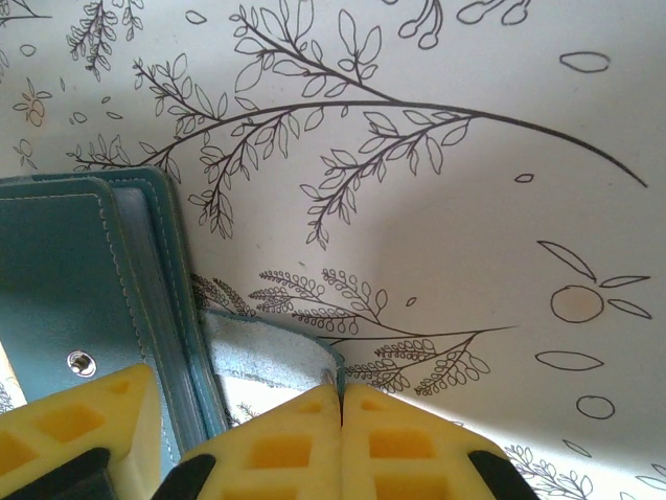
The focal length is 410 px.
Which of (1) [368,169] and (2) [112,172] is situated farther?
(2) [112,172]

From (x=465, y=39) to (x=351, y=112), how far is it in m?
0.02

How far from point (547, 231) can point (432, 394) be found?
46mm

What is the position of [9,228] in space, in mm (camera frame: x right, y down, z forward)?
(-86, -6, 108)

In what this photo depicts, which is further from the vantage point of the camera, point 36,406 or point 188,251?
point 188,251

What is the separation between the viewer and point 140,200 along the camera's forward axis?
0.10 meters

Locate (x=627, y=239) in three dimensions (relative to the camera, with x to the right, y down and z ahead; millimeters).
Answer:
(50, -2, 68)

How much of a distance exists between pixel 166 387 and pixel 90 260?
4.0 cm

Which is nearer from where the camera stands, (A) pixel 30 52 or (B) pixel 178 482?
(B) pixel 178 482

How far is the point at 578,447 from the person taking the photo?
0.08 meters

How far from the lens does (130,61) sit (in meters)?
0.10

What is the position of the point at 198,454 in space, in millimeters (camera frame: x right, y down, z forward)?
(-21, 32, 63)

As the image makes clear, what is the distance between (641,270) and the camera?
0.07m

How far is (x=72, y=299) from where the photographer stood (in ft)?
0.36

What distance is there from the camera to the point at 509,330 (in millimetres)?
82

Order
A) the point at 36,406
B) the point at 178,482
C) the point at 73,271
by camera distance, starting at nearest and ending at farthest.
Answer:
1. the point at 178,482
2. the point at 36,406
3. the point at 73,271

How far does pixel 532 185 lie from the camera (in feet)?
0.24

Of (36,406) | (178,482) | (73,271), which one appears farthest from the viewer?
(73,271)

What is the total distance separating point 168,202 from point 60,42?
53mm

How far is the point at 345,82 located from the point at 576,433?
0.09 metres

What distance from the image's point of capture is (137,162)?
0.363ft

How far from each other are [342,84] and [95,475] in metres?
0.08

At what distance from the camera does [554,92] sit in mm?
66
